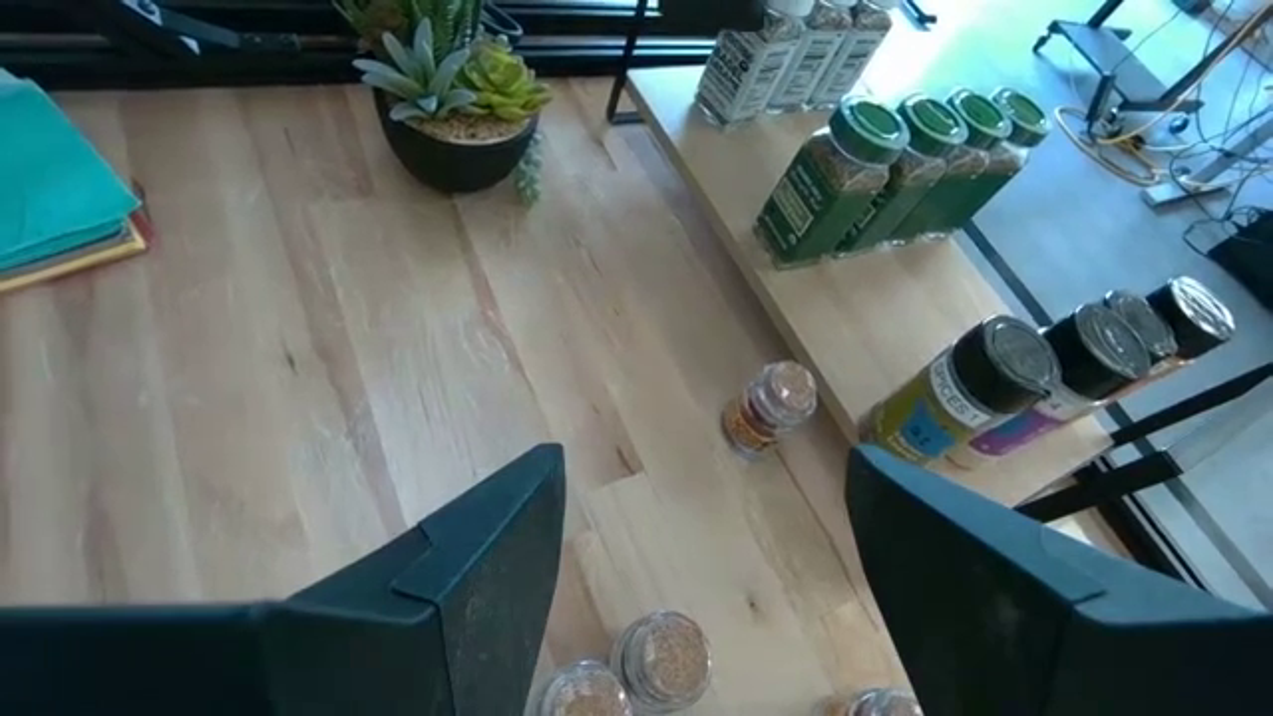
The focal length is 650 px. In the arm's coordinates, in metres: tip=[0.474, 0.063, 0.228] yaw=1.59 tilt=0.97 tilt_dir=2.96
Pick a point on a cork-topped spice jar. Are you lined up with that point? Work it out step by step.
Cork-topped spice jar: at (589, 683)
Going straight down, the gripper lands at: (527, 665)
Gap right in the image ≈ 0.019 m
Gap up in the image ≈ -0.013 m
Image right, in the arm's axes = (cos(yaw), sin(yaw)) = (cos(1.59), sin(1.59)) = (-0.019, 1.000)
Image up, in the arm's axes = (-sin(yaw), cos(yaw)) = (-1.000, -0.019)
Move = gap right × image right + gap up × image up = 0.019 × (-0.019, 1.000) + (-0.013) × (-1.000, -0.019) = (0.013, 0.019) m
New position = tip + move = (0.474, 0.063) + (0.013, 0.019) = (0.487, 0.082) m
Length of the move = √(0.013² + 0.019²) = 0.023 m
Lined up (within 0.02 m)? 0.023 ≥ 0.02, so no
